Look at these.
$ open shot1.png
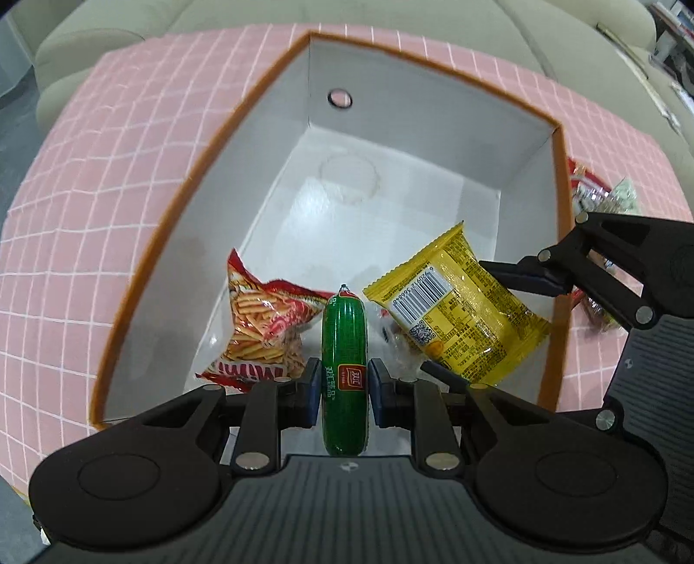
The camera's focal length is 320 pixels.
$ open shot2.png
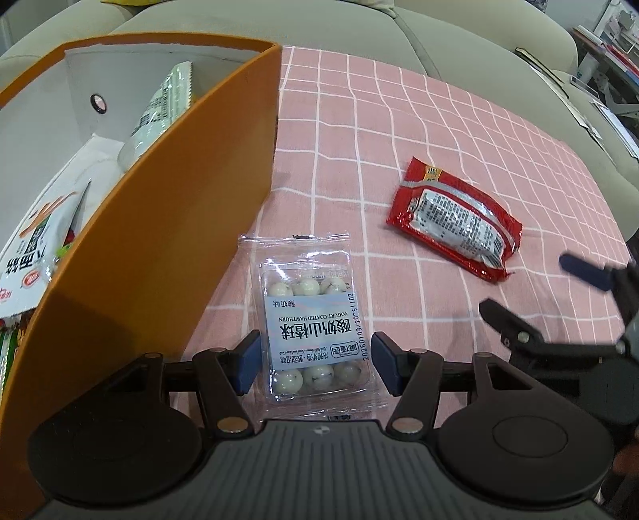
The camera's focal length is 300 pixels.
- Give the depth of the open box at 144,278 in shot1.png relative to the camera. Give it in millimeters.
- about 129 mm
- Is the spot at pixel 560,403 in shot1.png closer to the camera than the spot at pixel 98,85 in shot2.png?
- no
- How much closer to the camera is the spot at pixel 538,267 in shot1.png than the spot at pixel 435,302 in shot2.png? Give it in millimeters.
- 49 mm
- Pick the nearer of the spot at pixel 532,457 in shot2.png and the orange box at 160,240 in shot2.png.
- the spot at pixel 532,457 in shot2.png
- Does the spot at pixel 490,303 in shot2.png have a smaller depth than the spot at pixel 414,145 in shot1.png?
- yes
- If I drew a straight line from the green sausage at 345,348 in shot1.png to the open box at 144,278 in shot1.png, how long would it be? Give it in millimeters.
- about 100 mm
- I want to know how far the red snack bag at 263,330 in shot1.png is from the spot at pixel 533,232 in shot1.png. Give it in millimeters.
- about 196 mm
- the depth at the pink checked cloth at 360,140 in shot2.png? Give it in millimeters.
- about 252 mm
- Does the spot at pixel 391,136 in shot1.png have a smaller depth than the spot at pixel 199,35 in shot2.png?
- no
